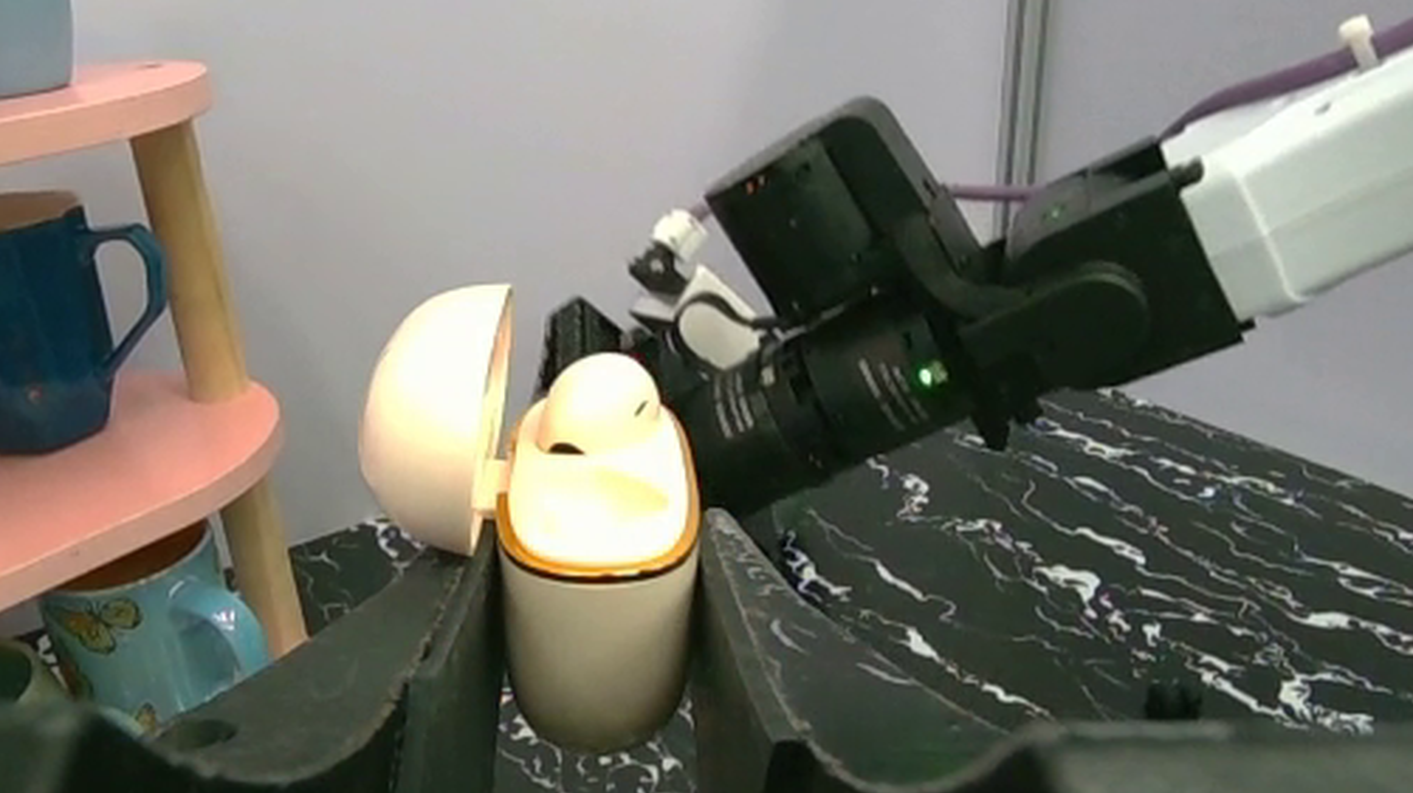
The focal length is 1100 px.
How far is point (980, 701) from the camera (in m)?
0.60
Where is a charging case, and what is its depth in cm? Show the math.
Position in the image: (596, 531)
Edges: (424, 307), (681, 688)
Span in the image = sqrt((681 - 424)^2 + (688 - 307)^2) = 460 px
Actual span ≈ 5.2 cm
Distance = focal length * actual span / span in the image = 1100 * 5.2 / 460 = 12.4 cm
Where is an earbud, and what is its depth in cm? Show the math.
Position in the image: (602, 404)
Edges: (542, 417), (655, 389)
Span in the image = sqrt((655 - 542)^2 + (417 - 389)^2) = 116 px
Actual span ≈ 1.4 cm
Distance = focal length * actual span / span in the image = 1100 * 1.4 / 116 = 13.3 cm
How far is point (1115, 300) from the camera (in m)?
0.33
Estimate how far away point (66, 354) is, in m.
0.50
